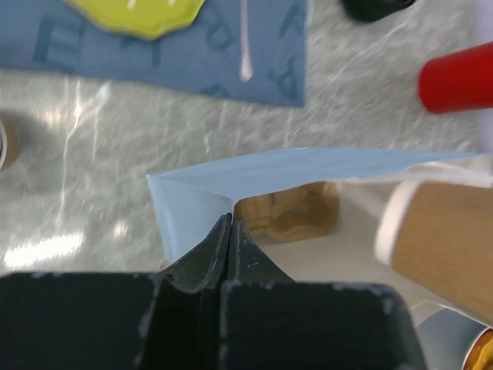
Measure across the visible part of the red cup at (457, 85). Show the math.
Real size ≈ 9.8 cm
Opposite edges: (454, 53), (460, 110)
Size in the image = √((460 - 454)² + (110 - 53)²) = 57 px
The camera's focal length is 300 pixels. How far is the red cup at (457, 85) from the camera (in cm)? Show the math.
Distance = focal length · real size / size in the image = 300 · 9.8 / 57 = 51.6 cm
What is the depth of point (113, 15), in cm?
34.1
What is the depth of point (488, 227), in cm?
15.1
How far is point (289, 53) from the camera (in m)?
0.444
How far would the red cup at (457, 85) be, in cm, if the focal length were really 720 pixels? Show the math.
Distance = focal length · real size / size in the image = 720 · 9.8 / 57 = 123.8 cm
